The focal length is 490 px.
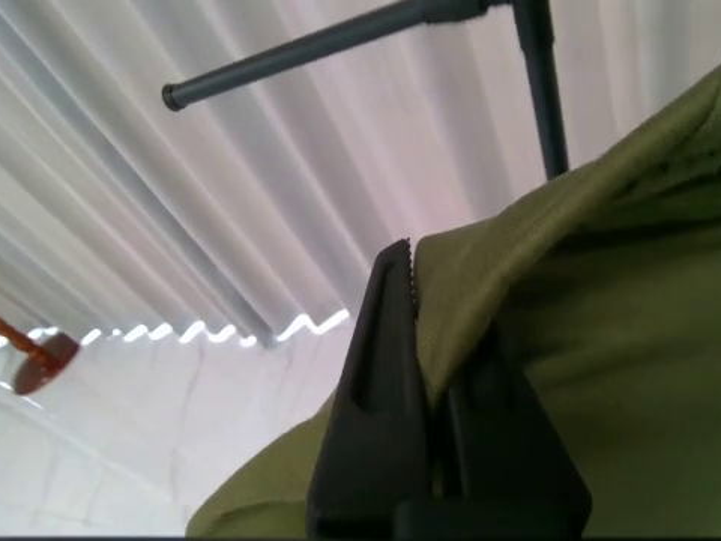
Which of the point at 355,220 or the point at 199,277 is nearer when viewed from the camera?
the point at 355,220

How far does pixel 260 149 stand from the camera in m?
1.35

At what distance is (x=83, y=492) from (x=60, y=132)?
4.059 feet

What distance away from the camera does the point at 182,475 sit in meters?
1.62

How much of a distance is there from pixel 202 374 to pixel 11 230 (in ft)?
3.09

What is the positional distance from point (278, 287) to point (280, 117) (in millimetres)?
714

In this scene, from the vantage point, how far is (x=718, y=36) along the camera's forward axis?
89.2 centimetres

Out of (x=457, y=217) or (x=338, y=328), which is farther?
(x=338, y=328)

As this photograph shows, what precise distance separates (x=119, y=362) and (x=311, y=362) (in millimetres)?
1035

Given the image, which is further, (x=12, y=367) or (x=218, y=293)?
(x=12, y=367)

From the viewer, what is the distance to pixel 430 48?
3.411 feet

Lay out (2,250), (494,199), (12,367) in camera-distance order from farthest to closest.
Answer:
(12,367), (2,250), (494,199)

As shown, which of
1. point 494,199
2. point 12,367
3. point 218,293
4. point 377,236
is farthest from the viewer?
point 12,367

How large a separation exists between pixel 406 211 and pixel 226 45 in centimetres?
64.8

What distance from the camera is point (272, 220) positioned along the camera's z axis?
1.54m

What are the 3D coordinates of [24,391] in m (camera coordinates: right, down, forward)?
(-1.622, 0.586, 2.360)

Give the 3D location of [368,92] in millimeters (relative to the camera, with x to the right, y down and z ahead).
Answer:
(20, -431, 1179)

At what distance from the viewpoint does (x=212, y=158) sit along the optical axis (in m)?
1.41

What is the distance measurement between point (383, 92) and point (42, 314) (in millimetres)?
2196

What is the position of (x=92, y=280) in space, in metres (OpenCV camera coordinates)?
(-1.137, 0.043, 2.077)

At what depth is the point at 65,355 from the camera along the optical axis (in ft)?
8.03

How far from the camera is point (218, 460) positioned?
161.3cm

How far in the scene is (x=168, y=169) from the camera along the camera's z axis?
148.4 cm
